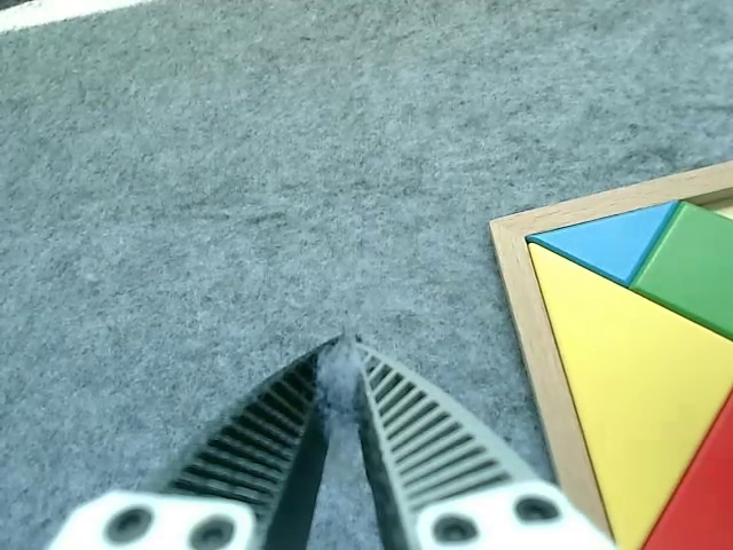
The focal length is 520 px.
In this picture, how far from the camera is the tray at x=515, y=288? -> 17.0 centimeters
Which one's further back, pixel x=459, y=290 or pixel x=701, y=435? -> Pixel x=459, y=290
What's the camera-distance offset of pixel x=573, y=52 beyond pixel x=701, y=297? -> 5.5 centimeters
Find which of pixel x=266, y=54 and pixel x=671, y=336 lies farther from the camera. -> Pixel x=266, y=54
the depth at pixel x=229, y=93? -> 25.3 centimeters
